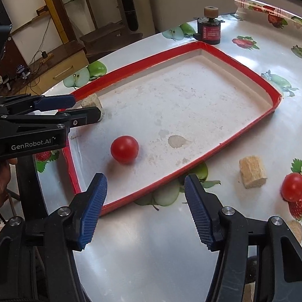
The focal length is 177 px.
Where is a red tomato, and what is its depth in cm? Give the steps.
Position in the image: (124, 149)
Edges: (124, 135), (124, 164)
Apparent span = 164 − 135 = 29 px
Physical span ≈ 3.4 cm
Distance from the camera = focal length × physical span ÷ apparent span = 177 × 3.4 ÷ 29 = 20.8 cm
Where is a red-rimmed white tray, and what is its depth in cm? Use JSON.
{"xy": [234, 63], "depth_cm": 26.0}
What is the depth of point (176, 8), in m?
1.541
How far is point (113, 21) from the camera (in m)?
1.855
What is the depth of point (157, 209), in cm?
17.4
